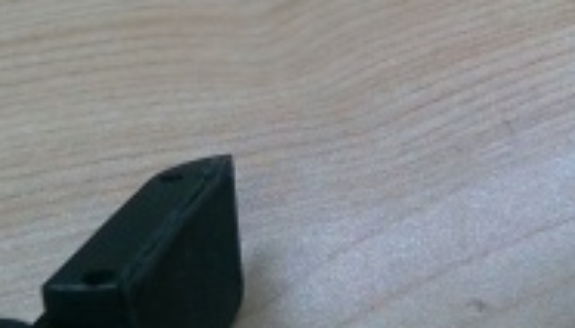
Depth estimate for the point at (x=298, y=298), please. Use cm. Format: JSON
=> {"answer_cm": 10.6}
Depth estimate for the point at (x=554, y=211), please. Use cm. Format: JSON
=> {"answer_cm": 10.6}
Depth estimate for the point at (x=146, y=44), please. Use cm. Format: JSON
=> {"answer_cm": 13.6}
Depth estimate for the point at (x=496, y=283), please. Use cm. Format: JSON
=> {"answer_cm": 10.2}
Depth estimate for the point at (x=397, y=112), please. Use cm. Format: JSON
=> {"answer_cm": 12.0}
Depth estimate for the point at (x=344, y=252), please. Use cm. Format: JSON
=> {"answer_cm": 10.9}
